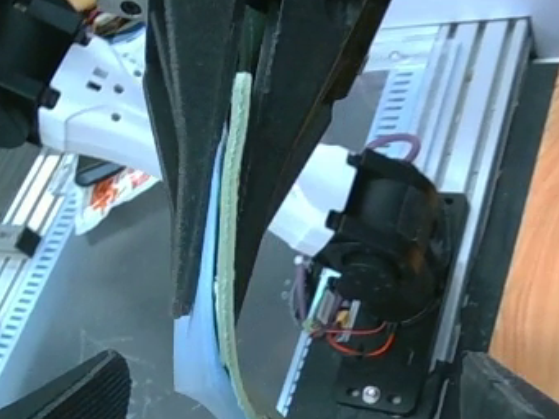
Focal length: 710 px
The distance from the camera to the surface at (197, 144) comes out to 16.0 centimetres.
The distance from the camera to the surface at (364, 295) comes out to 49.0 centimetres.
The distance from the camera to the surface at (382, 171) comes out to 46.7 centimetres.
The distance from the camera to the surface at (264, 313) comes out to 62.7 centimetres.
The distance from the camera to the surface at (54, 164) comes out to 89.9 centimetres.
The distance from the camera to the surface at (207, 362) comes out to 14.1 centimetres.
